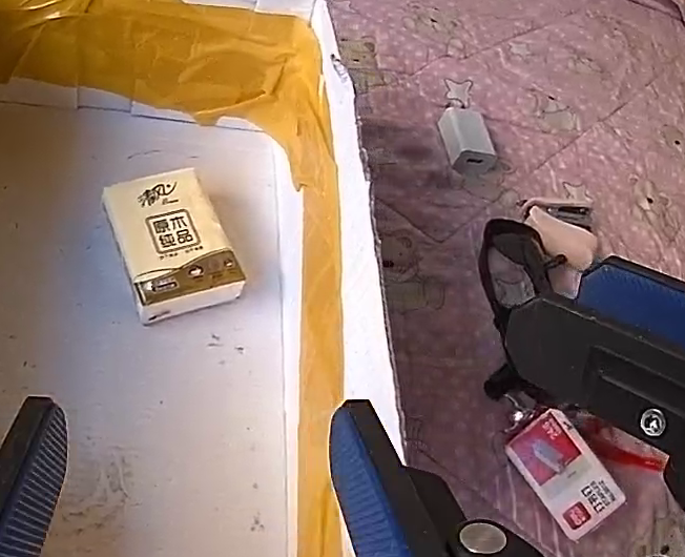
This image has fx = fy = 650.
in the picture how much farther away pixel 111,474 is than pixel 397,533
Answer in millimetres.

181

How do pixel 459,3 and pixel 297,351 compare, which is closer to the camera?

pixel 297,351

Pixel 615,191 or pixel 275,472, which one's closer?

pixel 275,472

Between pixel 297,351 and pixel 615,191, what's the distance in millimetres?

322

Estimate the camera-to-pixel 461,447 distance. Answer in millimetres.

337

